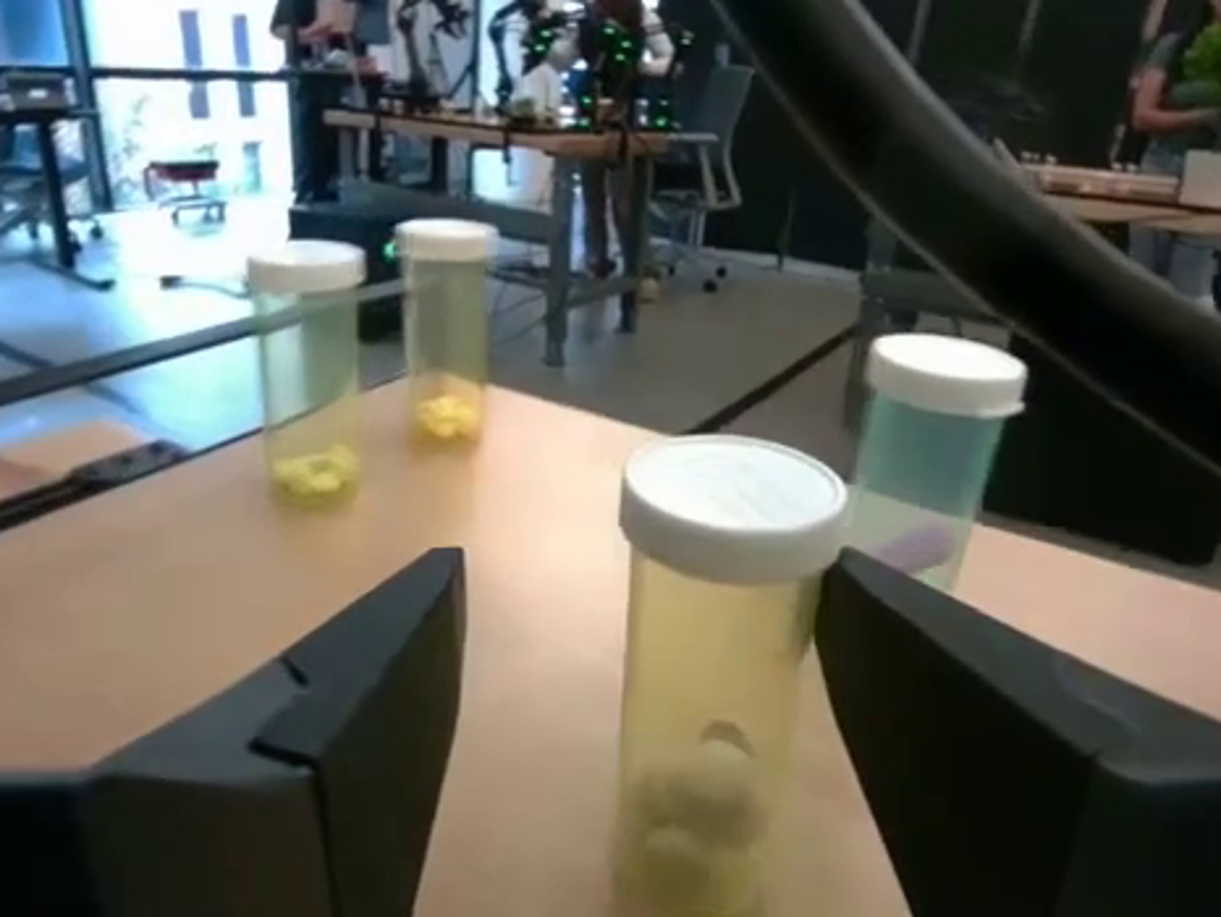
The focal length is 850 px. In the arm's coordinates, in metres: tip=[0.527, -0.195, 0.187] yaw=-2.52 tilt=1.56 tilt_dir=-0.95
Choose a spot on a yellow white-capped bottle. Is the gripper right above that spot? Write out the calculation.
Yellow white-capped bottle: pixel (721, 669)
Where the gripper would land: (661, 590)
Offset right in the image ≈ 0.007 m
Offset up in the image ≈ -0.009 m
Image right, in the arm's axes = (cos(yaw), sin(yaw)) = (cos(-2.52), sin(-2.52)) = (-0.813, -0.582)
Image up, in the arm's axes = (-sin(yaw), cos(yaw)) = (0.582, -0.813)
Move = offset right × image right + offset up × image up = 0.007 × (-0.813, -0.582) + (-0.009) × (0.582, -0.813) = (-0.011, 0.003) m
New position = tip + move = (0.527, -0.195) + (-0.011, 0.003) = (0.516, -0.192) m
Distance to move = √((-0.011)² + 0.003²) = 0.011 m
Lined up (within 0.02 m)? 0.011 < 0.02, so yes
